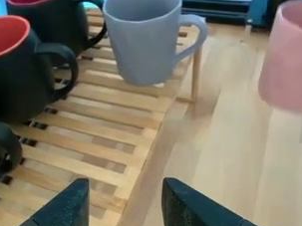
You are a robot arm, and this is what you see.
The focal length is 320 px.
How far from the camera would you say the lavender-grey mug at column 143, row 32 is, in centimetres? Return JSON.
Answer: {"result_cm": 35.5}
How far does the point at column 255, row 134 lie from the point of view of this shot, in centimetres? Return JSON.
Answer: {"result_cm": 57.7}
How much extra depth does the point at column 123, row 84 have over the point at column 211, row 203, in centimetres? Return JSON.
Answer: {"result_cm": 34.4}
Which one is closer up, the point at column 267, row 151 or the point at column 230, row 62? Return JSON.
Answer: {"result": "point at column 267, row 151"}
Estimate how far from the lens the point at column 42, row 26 is. (Unit: centimetres) Return JSON.
Answer: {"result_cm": 38.3}
How far is the lavender-grey mug at column 143, row 32 from the point at column 267, row 151, in centimetres? Return JSON.
Answer: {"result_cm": 31.3}
From the camera, how far is the point at column 95, row 173, in centimetres? Return JSON.
Answer: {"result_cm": 33.6}
